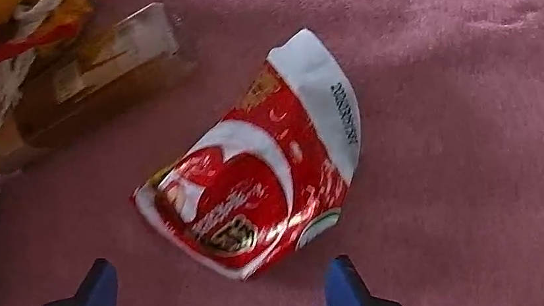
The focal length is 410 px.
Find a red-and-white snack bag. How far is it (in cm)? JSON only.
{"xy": [264, 181], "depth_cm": 13.3}
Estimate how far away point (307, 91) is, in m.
0.129
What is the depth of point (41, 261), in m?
0.189
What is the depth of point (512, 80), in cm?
13.6
